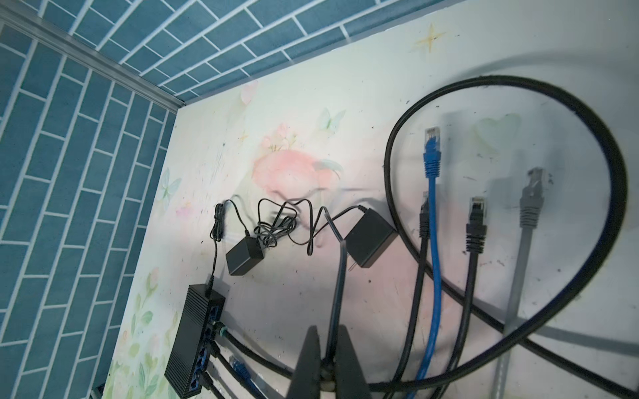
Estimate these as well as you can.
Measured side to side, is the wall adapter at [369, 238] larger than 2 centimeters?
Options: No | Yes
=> Yes
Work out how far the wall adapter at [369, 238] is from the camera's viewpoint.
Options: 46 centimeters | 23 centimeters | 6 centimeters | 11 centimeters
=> 23 centimeters
